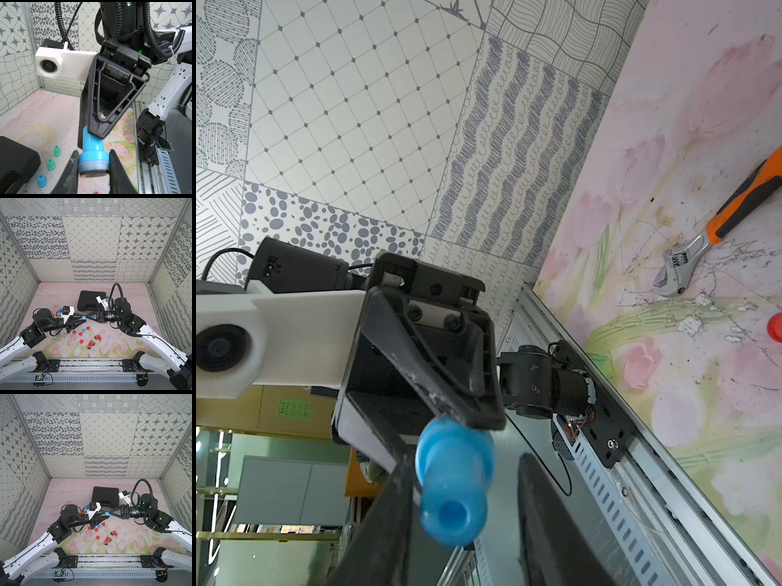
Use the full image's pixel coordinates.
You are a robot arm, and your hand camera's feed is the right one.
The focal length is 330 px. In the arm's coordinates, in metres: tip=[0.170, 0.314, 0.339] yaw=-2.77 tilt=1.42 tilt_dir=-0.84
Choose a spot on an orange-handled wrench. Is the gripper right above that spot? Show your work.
Orange-handled wrench: at (741, 203)
Spot straight below the gripper: (462, 473)
Error right in the picture ≈ 0.024 m
Error up in the picture ≈ 0.262 m
Picture right, in the arm's axes = (cos(yaw), sin(yaw)) = (cos(-2.77), sin(-2.77)) = (-0.932, -0.363)
Picture up, in the arm's axes = (-sin(yaw), cos(yaw)) = (0.363, -0.932)
Move = error right × picture right + error up × picture up = 0.024 × (-0.932, -0.363) + 0.262 × (0.363, -0.932) = (0.073, -0.253) m
New position = tip + move = (0.170, 0.314) + (0.073, -0.253) = (0.243, 0.061) m
Length of the move = √(0.073² + (-0.253)²) = 0.263 m
Lined up (within 0.02 m)? 0.263 ≥ 0.02, so no
